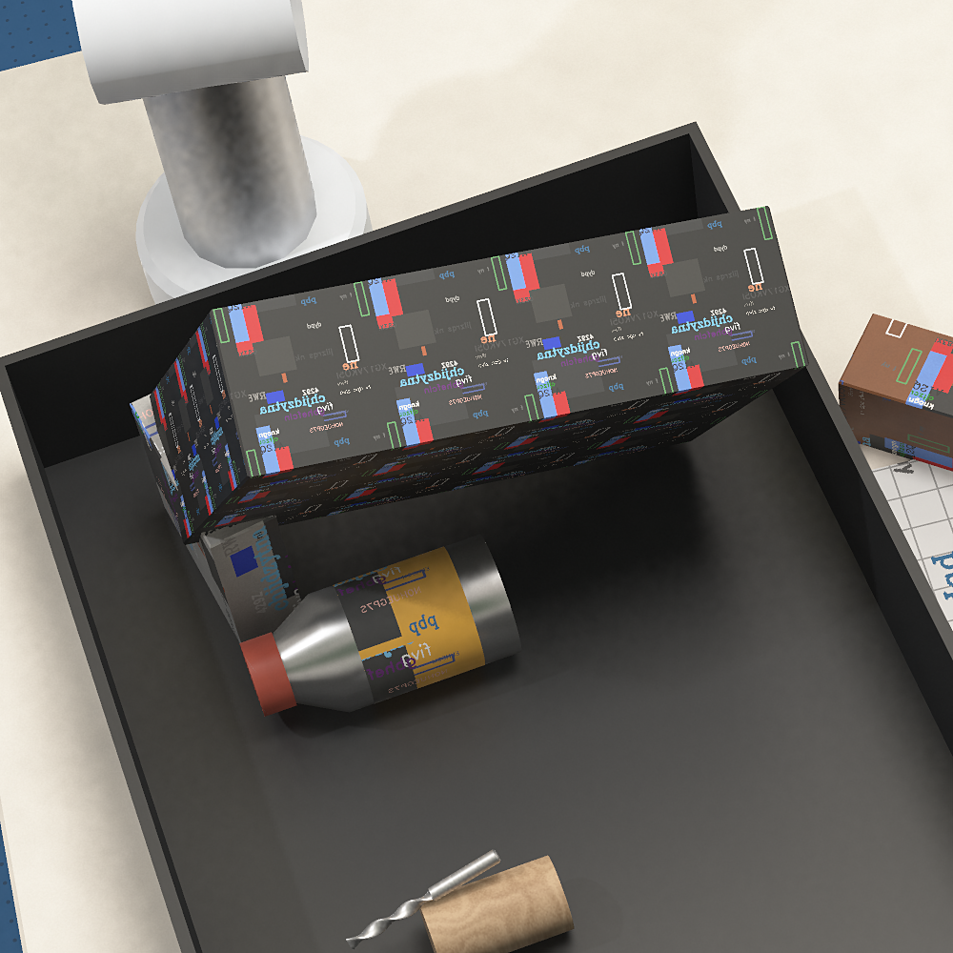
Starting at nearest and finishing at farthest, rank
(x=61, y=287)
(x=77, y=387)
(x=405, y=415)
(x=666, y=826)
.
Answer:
(x=405, y=415) → (x=666, y=826) → (x=77, y=387) → (x=61, y=287)

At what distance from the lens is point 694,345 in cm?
127.0

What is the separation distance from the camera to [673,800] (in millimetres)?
1333

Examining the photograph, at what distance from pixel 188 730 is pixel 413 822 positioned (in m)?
0.101

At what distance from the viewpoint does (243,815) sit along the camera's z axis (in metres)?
1.351

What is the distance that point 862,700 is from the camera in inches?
53.05

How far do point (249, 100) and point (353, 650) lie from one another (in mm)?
224

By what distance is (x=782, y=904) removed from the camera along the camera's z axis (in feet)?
4.272

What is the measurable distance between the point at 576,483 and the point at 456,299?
18.7cm

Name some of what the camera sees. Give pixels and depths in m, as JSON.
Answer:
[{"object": "cylinder", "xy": [499, 911], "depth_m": 1.284}, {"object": "box", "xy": [475, 372], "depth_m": 1.249}]

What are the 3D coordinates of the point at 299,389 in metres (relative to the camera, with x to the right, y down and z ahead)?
(-0.062, -0.031, 1.233)

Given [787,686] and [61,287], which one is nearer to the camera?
[787,686]

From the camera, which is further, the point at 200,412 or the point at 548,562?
the point at 548,562

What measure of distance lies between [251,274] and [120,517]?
0.115 metres

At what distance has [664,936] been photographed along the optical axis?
1.301 m

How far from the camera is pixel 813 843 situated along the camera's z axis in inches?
51.78

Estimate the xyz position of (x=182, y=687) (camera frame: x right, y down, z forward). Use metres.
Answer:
(-0.116, 0.083, 1.387)

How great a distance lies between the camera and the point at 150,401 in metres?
1.376
